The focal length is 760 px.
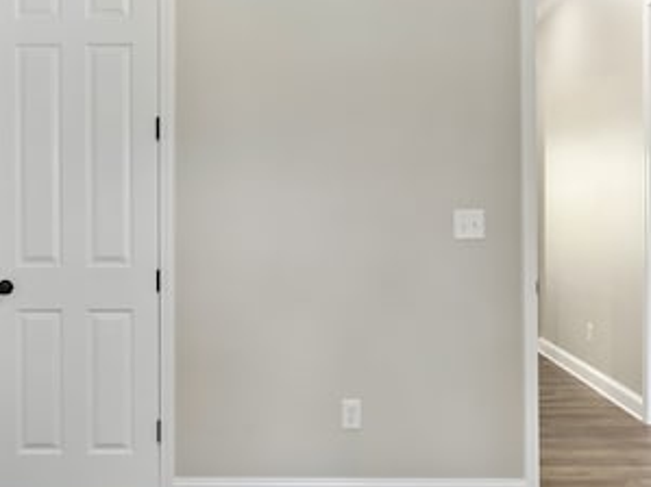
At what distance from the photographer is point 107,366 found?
10.3 feet

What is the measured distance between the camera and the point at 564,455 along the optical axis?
386 centimetres

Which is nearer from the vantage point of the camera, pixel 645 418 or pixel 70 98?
pixel 70 98

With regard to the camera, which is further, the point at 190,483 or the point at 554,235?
the point at 554,235

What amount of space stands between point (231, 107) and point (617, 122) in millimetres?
2849

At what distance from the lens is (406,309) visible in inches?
124

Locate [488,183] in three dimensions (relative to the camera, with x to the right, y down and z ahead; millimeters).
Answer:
(668, -249, 3121)

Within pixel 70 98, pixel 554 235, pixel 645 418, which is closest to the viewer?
pixel 70 98

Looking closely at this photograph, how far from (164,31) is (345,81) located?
77 cm

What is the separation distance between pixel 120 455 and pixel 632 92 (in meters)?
3.55

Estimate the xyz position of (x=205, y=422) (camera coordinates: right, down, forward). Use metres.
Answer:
(-0.50, 0.74, 3.16)

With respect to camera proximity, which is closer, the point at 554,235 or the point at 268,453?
the point at 268,453

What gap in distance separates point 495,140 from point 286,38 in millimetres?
956

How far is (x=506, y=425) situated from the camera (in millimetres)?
3165

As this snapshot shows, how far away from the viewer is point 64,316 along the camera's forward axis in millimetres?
3139

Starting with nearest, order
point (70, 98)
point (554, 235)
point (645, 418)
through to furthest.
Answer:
point (70, 98), point (645, 418), point (554, 235)

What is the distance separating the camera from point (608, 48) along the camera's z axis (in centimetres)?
494

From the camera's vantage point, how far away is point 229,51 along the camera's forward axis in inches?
122

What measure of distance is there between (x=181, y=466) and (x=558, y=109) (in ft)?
13.8

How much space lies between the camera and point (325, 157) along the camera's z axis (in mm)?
3118

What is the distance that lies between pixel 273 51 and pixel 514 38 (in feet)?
3.25

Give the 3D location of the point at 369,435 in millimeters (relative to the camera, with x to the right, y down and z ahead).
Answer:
(177, 790, 3172)

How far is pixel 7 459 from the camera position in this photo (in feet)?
10.4
